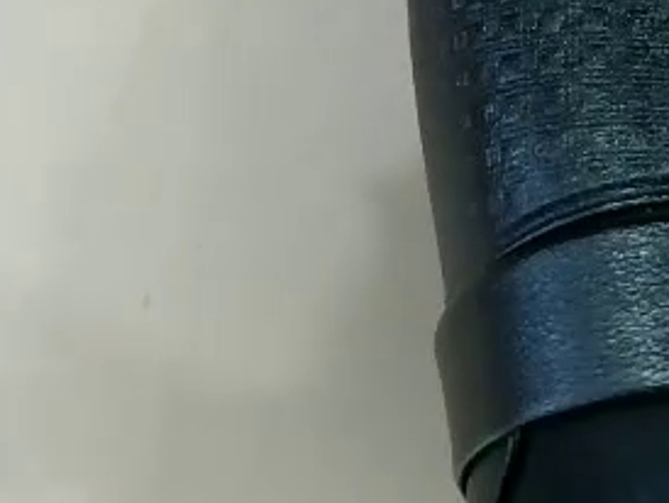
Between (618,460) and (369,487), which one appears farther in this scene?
(369,487)

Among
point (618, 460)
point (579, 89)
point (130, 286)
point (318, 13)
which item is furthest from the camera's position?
point (130, 286)

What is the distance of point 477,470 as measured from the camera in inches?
4.42

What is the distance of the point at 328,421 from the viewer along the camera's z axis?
0.211 meters

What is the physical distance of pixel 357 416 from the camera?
0.209m

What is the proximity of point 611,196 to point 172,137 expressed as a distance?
112 mm

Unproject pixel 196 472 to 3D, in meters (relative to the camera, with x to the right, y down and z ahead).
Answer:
(-0.036, 0.055, 0.219)

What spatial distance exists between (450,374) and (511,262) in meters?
0.019

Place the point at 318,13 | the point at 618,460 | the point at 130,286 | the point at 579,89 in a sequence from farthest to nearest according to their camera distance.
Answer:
the point at 130,286 → the point at 318,13 → the point at 579,89 → the point at 618,460

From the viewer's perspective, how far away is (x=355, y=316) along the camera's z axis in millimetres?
202

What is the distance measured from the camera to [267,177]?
19.5cm

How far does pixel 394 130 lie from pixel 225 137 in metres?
0.037

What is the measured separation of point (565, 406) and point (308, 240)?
0.344ft

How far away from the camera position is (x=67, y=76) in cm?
19.4

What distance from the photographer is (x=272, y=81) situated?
0.189 meters

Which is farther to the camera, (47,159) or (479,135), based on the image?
(47,159)

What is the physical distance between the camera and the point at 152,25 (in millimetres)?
189

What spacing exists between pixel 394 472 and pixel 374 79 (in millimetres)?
94

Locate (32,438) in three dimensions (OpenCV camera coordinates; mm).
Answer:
(-81, 47, 223)

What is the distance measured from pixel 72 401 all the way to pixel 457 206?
13.3cm

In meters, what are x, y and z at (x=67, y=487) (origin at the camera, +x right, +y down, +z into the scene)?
(-0.073, 0.061, 0.226)

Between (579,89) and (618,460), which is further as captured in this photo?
(579,89)

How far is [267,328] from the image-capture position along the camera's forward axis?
20.6 centimetres
